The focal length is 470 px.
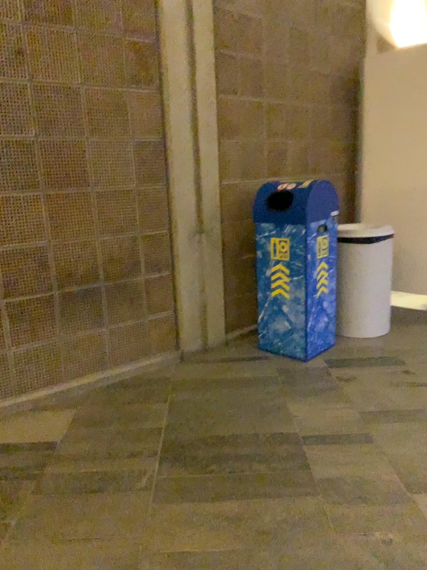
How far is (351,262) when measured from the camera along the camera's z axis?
3125 millimetres

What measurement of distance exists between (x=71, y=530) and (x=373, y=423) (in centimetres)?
131

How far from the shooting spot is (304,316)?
282 centimetres

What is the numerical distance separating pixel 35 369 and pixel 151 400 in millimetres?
621

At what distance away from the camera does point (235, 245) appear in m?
3.12

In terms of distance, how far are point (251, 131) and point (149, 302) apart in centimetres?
132

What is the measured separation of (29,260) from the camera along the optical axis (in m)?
2.33

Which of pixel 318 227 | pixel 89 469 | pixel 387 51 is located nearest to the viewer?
pixel 89 469

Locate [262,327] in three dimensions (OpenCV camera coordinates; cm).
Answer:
(32, 31, 303)

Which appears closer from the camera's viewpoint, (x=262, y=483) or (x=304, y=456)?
(x=262, y=483)

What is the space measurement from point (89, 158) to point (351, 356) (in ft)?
6.22

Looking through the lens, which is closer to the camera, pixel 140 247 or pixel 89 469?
pixel 89 469

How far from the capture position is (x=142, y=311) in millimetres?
2760

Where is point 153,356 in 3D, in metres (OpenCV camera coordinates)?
(-0.35, 0.46, 2.85)

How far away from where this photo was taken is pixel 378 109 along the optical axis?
3619 mm

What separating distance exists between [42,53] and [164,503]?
2024 mm

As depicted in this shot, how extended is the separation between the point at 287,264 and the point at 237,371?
687mm

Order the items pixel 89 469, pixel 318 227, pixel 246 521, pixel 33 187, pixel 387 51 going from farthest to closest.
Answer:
pixel 387 51 > pixel 318 227 > pixel 33 187 > pixel 89 469 > pixel 246 521

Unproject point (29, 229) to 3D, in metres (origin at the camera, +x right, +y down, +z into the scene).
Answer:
(-0.89, -0.24, 2.31)

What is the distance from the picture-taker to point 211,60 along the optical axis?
2.78 metres

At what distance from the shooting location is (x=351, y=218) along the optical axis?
4.07m

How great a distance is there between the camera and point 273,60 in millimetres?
3160

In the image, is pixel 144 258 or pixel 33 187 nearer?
pixel 33 187
